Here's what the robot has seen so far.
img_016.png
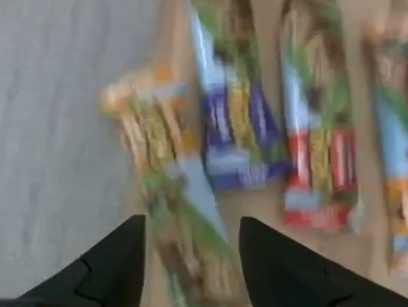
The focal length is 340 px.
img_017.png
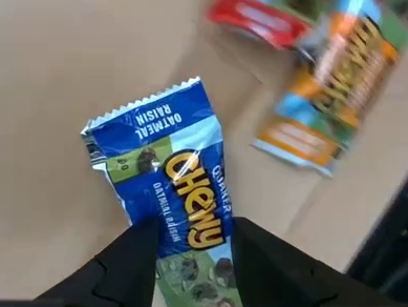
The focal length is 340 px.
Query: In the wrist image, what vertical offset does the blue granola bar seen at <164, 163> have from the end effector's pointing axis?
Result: 1.0 in up
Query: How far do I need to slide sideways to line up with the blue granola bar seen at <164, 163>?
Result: 0.4 in left
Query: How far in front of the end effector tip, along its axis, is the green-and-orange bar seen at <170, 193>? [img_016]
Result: roughly 2.2 in
